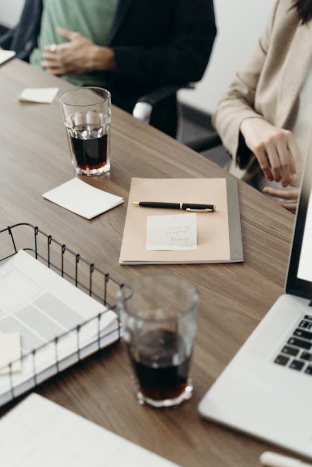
farther from viewpoint the glass of dark coffee near x=160, y=336 vs the gold pen clip near x=199, y=210 = The gold pen clip.
real length of the black pen near x=178, y=206 = 0.4 ft.
the glass of dark coffee near x=160, y=336 end-to-end length = 0.5 ft.
longer object the glass with ice near x=88, y=128 vs the gold pen clip near x=199, y=210 = The glass with ice.
